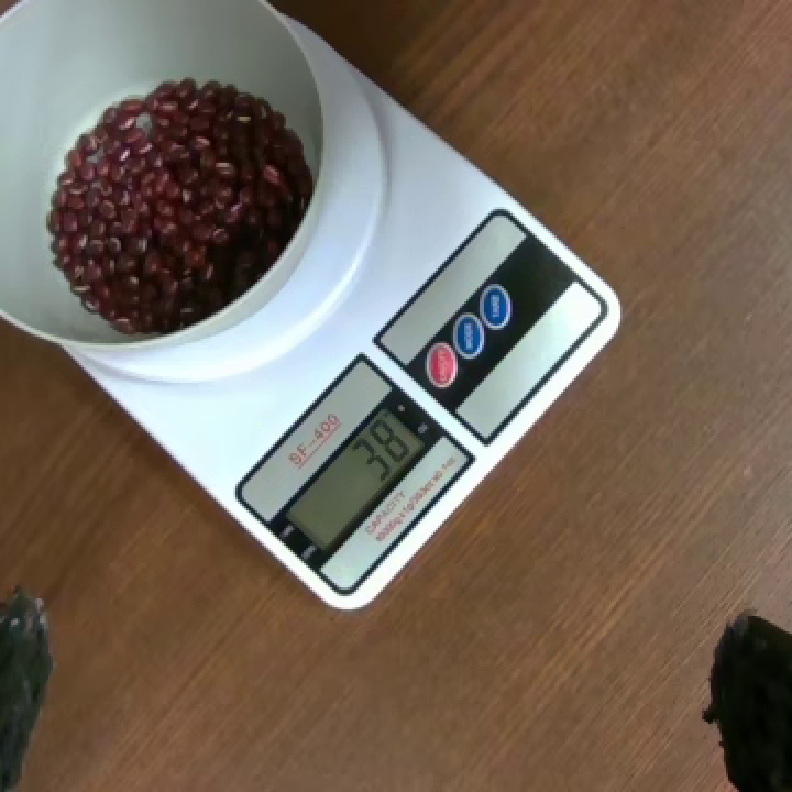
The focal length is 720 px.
The horizontal offset in the image from the tool tip to the bowl seen at column 71, row 56 is 105 millimeters left.
To grasp the scale seen at column 339, row 414, the jaws have to slide left.
In the wrist camera image, the vertical offset of the bowl seen at column 71, row 56 from the gripper's pointing line is 71 millimeters up.
Seen from the camera, the scale seen at column 339, row 414 lies at a depth of 255 millimeters.
